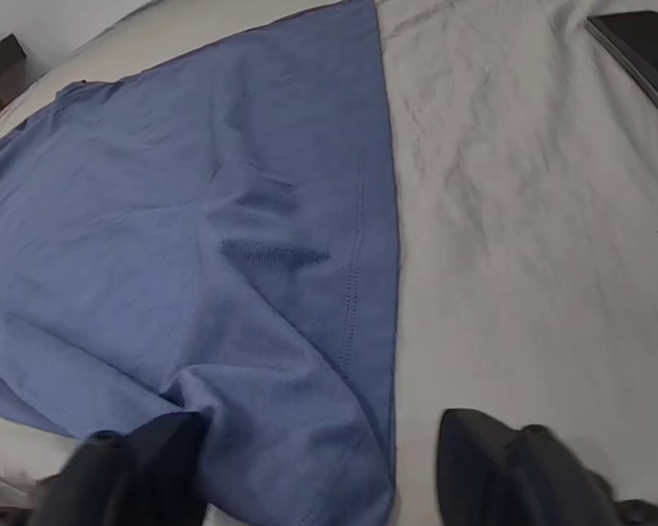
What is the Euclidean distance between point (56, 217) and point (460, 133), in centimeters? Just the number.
31.5

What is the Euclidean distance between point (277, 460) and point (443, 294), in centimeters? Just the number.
8.5

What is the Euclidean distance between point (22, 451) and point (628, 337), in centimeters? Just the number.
25.6

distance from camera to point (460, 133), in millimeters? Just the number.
215

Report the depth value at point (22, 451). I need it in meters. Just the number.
0.149

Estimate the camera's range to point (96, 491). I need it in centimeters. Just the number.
6.2

